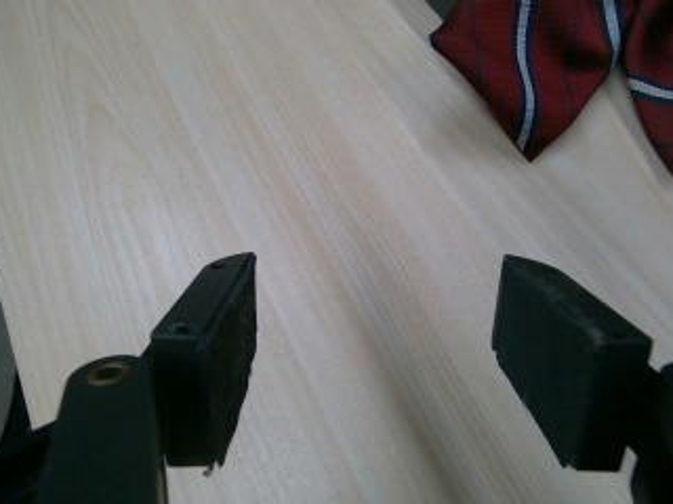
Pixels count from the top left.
how far away is the spot at pixel (160, 383) from the camera in this shot
Measure in cm.
=> 6.9
Taking the spot at pixel (631, 337) as the reference, how far behind it is the spot at pixel (566, 217) in depth in cm?
=> 10.0
In this picture, how far from the camera is the spot at pixel (505, 166) in cm?
=> 17.7
